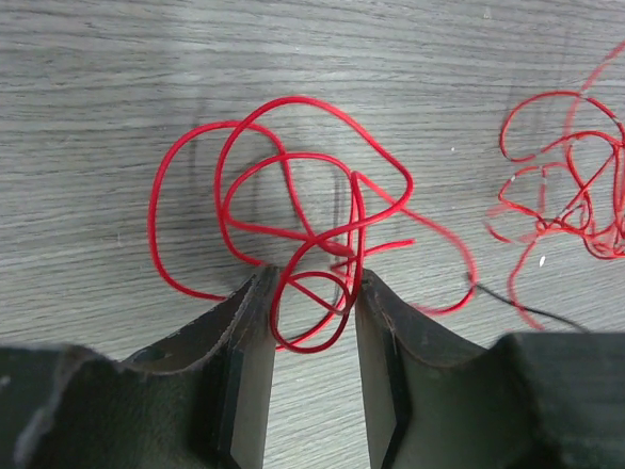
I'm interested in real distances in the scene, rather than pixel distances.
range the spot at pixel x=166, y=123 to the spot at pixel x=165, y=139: 0.5 centimeters.
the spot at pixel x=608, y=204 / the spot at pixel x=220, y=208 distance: 21.7 centimeters.
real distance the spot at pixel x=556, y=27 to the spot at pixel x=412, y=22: 7.5 centimeters.
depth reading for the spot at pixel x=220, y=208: 13.7 centimeters.
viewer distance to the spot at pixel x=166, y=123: 12.3 centimeters.
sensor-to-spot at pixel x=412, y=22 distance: 14.5 centimeters.
